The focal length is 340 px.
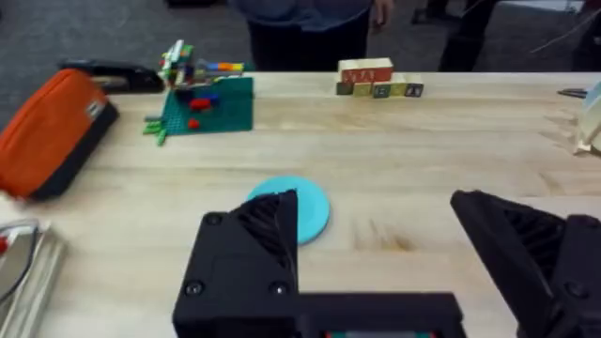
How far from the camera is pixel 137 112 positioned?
62.0 centimetres

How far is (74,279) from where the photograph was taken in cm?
40.7

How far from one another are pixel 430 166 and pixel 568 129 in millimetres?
261

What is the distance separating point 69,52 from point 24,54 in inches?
12.90

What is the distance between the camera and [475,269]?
0.405 meters

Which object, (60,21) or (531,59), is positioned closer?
(531,59)

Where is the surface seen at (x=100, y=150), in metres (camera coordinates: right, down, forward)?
(-0.321, -0.035, 0.554)

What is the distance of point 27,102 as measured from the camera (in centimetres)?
46.3

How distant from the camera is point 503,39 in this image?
99.69 inches

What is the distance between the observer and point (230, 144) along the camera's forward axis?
55.9cm

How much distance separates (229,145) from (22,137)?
273mm

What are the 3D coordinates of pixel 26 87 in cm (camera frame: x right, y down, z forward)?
(-186.0, -58.1, 234.5)

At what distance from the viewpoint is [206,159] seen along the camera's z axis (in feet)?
1.760

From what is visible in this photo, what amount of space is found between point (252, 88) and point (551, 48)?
268.7 centimetres

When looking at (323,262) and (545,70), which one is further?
(545,70)

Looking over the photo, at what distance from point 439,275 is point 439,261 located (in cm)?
1.8

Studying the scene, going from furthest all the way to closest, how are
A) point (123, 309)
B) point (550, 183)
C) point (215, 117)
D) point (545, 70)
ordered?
1. point (545, 70)
2. point (215, 117)
3. point (550, 183)
4. point (123, 309)

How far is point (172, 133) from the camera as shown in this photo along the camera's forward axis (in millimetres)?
574

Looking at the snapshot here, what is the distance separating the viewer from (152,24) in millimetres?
2961

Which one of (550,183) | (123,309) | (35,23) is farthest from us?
(35,23)

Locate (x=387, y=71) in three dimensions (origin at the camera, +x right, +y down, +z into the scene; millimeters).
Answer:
(157, -177, 601)

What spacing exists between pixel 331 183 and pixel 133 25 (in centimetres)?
313.6

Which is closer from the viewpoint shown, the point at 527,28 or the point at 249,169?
the point at 249,169
